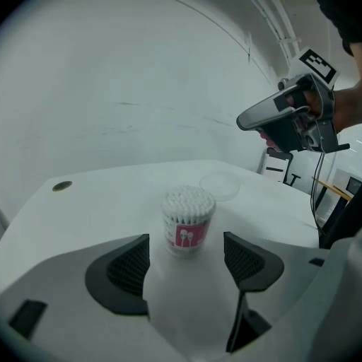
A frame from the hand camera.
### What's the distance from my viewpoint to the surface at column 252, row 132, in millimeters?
1203

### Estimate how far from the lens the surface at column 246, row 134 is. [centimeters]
115.1

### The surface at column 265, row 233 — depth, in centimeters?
16.1

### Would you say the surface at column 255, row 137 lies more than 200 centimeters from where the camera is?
no

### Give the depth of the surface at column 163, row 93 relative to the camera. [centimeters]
55.3

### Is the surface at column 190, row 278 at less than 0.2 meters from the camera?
yes

